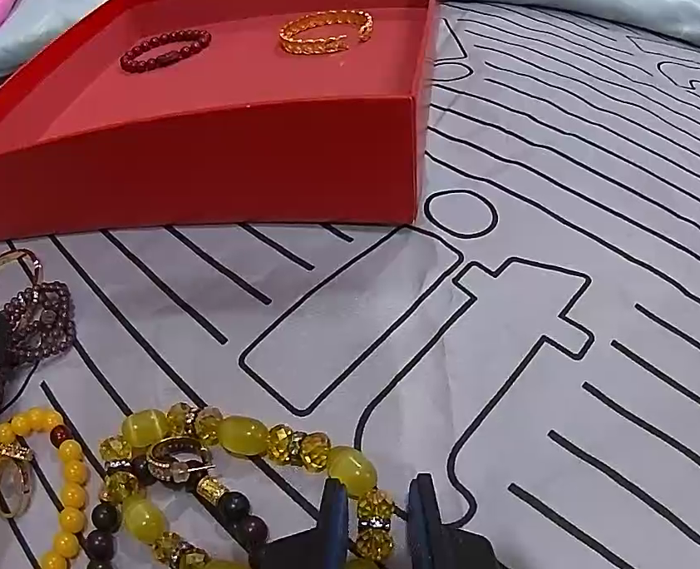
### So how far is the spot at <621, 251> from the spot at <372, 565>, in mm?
132 millimetres

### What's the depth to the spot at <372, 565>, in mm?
108 millimetres

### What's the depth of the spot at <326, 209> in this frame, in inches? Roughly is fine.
7 inches

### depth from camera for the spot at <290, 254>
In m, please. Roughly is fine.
0.18 metres

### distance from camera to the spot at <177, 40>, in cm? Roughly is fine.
34 centimetres

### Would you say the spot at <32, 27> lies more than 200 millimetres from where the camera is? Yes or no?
yes

